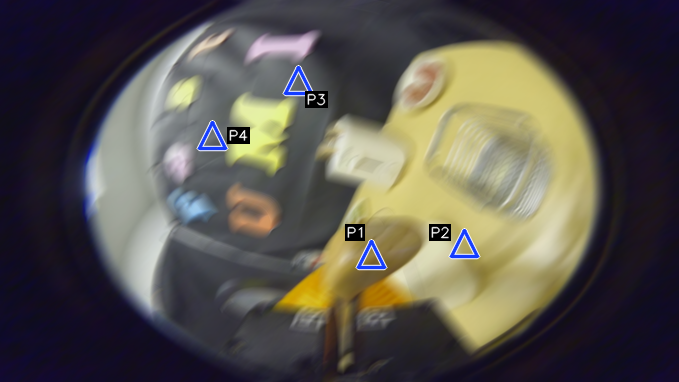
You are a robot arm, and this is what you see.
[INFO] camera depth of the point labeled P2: 195 mm.
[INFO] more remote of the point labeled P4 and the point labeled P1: The point labeled P4.
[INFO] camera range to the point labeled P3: 504 mm.
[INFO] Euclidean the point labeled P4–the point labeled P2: 1036 mm.
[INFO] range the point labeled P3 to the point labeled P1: 710 mm.
